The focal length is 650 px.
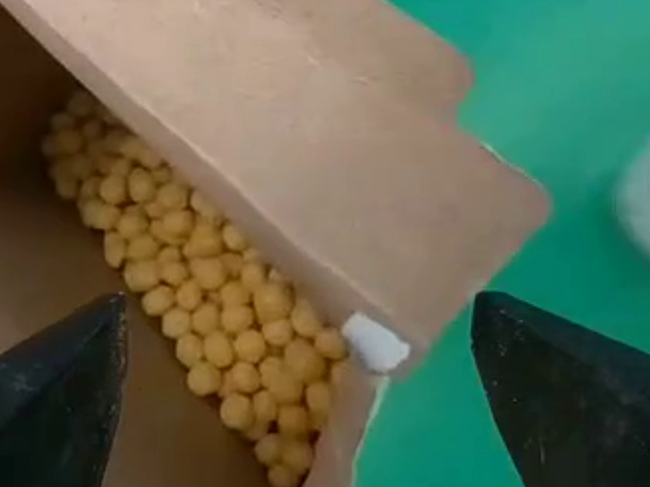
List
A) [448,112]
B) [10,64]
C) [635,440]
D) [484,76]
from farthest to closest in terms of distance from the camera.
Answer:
[484,76] > [10,64] > [448,112] > [635,440]

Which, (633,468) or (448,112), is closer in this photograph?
(633,468)

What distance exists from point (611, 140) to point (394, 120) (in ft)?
0.94

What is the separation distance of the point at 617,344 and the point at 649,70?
0.997ft

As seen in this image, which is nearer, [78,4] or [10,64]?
[78,4]

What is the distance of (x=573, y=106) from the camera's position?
0.35 m

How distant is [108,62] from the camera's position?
10.7 cm

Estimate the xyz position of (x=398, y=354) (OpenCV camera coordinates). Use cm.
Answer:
(1.2, 1.9, 11.1)

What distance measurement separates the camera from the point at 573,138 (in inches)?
13.93

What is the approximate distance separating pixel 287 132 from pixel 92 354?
4.5 centimetres

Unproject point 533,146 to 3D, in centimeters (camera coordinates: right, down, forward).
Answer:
(11.0, -5.3, 35.8)

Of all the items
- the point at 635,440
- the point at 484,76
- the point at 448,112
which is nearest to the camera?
the point at 635,440

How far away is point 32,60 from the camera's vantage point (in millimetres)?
207

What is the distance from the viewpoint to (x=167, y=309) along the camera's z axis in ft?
0.78

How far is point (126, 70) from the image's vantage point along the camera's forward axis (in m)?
0.11

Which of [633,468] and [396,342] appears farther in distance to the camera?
[396,342]

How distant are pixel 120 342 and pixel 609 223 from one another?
31.0cm

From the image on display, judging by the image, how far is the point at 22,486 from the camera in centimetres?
6.5

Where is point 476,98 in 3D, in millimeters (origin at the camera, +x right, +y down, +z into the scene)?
(82, -80, 365)

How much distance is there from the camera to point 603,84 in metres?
0.35

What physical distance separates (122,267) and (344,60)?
0.17 meters

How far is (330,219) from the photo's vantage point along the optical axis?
0.339 ft
